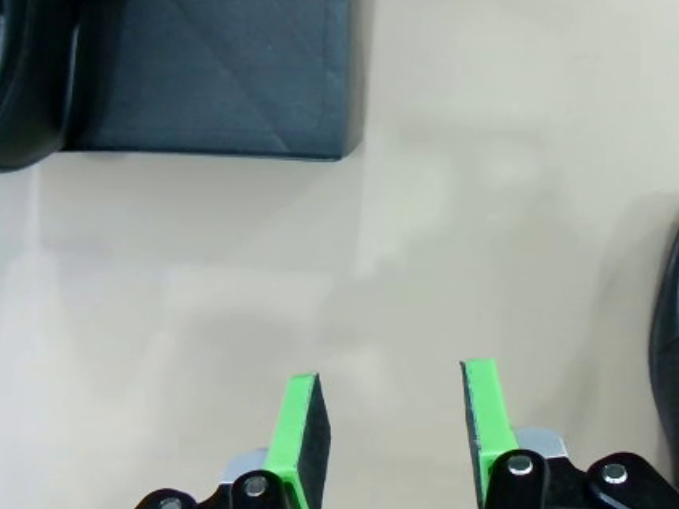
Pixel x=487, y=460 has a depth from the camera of 10.2 centimetres.
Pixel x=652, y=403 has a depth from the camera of 31.9 centimetres.
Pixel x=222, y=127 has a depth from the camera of 27.8 centimetres.
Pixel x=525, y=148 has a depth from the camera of 31.7 centimetres.
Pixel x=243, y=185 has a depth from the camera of 34.3 centimetres.
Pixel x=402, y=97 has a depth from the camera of 32.5 centimetres.
